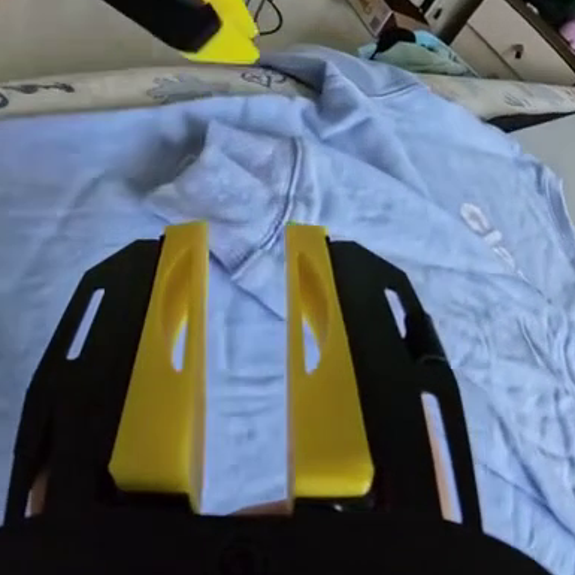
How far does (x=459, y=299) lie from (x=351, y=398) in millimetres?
302

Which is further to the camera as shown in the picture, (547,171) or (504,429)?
(547,171)

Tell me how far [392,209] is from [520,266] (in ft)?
0.59

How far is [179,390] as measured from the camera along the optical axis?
7.3cm

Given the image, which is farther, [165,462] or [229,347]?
[229,347]

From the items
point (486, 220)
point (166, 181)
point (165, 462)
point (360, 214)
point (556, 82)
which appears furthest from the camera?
point (556, 82)

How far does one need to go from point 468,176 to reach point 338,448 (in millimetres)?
458

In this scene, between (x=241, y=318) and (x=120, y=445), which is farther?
(x=241, y=318)

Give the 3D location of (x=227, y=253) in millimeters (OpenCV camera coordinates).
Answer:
(-37, -21, 261)

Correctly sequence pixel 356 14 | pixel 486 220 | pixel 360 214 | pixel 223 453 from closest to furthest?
1. pixel 223 453
2. pixel 360 214
3. pixel 486 220
4. pixel 356 14

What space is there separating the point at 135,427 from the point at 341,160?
32.5cm

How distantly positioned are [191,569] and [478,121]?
583 millimetres

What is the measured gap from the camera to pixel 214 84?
36.6 cm

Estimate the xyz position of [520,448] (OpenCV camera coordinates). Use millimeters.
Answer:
(191, 135, 306)

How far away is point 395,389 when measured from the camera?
0.08 meters

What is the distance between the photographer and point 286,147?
326mm

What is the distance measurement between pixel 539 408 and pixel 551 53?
175.1 centimetres

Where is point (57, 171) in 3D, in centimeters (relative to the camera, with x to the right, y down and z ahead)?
(-14.3, -7.0, 22.9)

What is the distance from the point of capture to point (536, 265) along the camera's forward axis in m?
0.44

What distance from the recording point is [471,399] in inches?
11.95

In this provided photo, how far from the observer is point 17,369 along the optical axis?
181 mm

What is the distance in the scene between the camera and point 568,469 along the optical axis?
0.32m

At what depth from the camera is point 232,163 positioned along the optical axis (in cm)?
29.4
